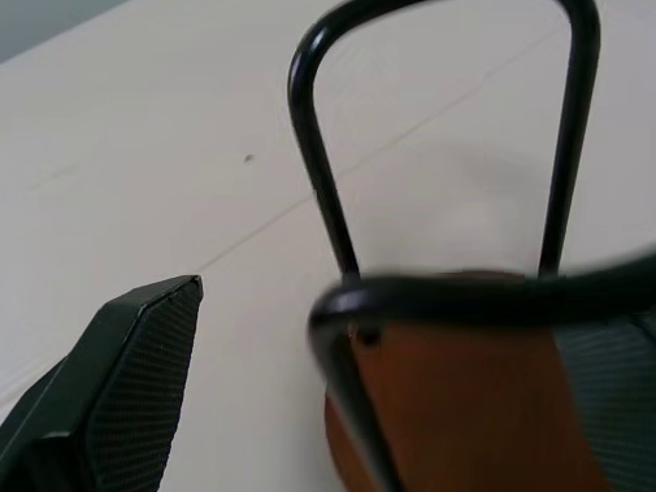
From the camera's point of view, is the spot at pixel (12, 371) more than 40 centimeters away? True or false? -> false
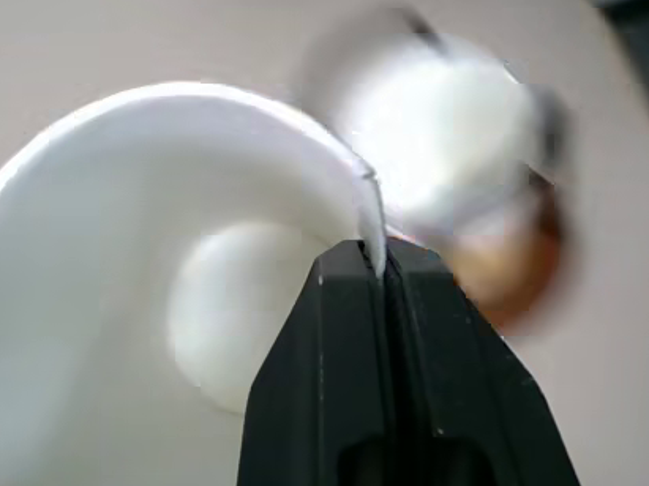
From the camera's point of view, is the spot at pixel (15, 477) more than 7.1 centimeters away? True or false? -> true
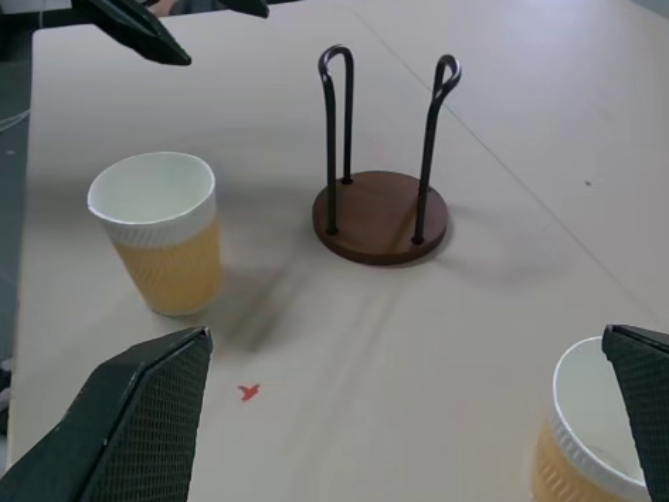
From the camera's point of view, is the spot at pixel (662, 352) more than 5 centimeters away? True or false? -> true
